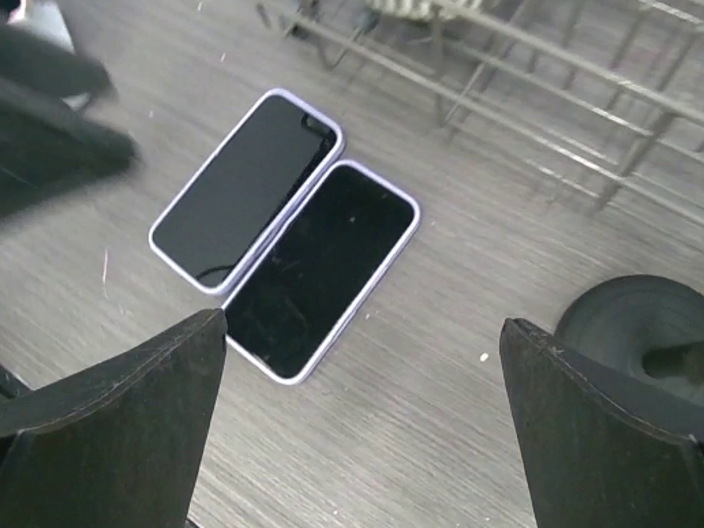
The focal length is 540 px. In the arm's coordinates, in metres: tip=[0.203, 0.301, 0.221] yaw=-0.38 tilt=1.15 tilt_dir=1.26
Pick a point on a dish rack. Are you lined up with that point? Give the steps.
Dish rack: at (639, 59)
Going straight down, the gripper lands at: (413, 377)
Gap right in the image: about 0.163 m
Gap up in the image: about 0.219 m
Image right, in the arm's axes = (cos(yaw), sin(yaw)) = (cos(-0.38), sin(-0.38)) = (0.929, -0.371)
Image up, in the arm's axes = (-sin(yaw), cos(yaw)) = (0.371, 0.929)
Move = gap right * image right + gap up * image up = 0.163 * (0.929, -0.371) + 0.219 * (0.371, 0.929) = (0.233, 0.143) m
Goal = tip + move = (0.203, 0.301) + (0.233, 0.143) = (0.436, 0.444) m
Distance to move = sqrt(0.233^2 + 0.143^2) = 0.273 m
Lined up (within 0.02 m)? 0.273 >= 0.02, so no
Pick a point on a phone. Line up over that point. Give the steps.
Phone: at (309, 281)
Going straight down, the gripper lands at: (413, 377)
Gap right in the image: about -0.068 m
Gap up in the image: about 0.062 m
Image right, in the arm's axes = (cos(yaw), sin(yaw)) = (cos(-0.38), sin(-0.38)) = (0.929, -0.371)
Image up, in the arm's axes = (-sin(yaw), cos(yaw)) = (0.371, 0.929)
Move = gap right * image right + gap up * image up = -0.068 * (0.929, -0.371) + 0.062 * (0.371, 0.929) = (-0.040, 0.083) m
Goal = tip + move = (0.203, 0.301) + (-0.040, 0.083) = (0.163, 0.384) m
Distance to move = sqrt((-0.040)^2 + 0.083^2) = 0.092 m
Lined up before moving (within 0.02 m)? 0.092 >= 0.02, so no
